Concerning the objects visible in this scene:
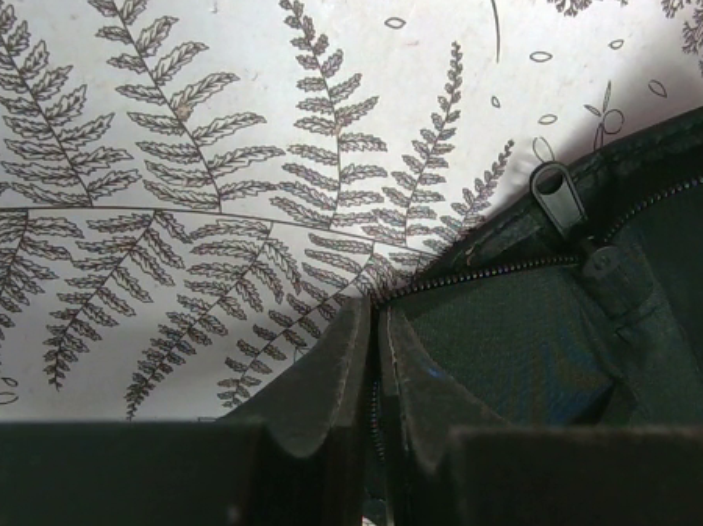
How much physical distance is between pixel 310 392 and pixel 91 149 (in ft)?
0.211

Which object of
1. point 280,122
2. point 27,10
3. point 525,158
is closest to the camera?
point 27,10

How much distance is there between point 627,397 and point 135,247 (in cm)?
14.3

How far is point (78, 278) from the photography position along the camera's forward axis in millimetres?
126

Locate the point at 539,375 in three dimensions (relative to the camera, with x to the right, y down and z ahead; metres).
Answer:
(0.052, 0.031, 0.168)

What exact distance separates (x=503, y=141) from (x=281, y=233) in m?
0.057

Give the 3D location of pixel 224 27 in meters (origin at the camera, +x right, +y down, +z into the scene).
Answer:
(-0.024, -0.044, 0.114)

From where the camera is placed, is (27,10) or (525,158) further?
(525,158)

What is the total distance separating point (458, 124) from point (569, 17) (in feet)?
0.115

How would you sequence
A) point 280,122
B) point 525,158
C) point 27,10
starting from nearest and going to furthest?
1. point 27,10
2. point 280,122
3. point 525,158

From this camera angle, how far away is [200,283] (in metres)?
0.136

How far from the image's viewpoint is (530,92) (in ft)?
0.462

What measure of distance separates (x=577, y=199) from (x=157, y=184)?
0.322 feet

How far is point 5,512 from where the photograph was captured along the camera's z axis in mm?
32

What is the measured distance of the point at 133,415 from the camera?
0.474ft

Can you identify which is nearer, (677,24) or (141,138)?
(141,138)

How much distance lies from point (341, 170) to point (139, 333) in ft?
0.185

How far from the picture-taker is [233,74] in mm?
118

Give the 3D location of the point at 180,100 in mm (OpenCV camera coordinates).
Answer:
(-33, -31, 118)

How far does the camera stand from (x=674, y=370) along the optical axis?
17.6cm

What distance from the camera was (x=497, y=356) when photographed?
0.163m

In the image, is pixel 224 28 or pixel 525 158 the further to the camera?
pixel 525 158

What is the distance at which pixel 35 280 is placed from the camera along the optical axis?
4.88 inches
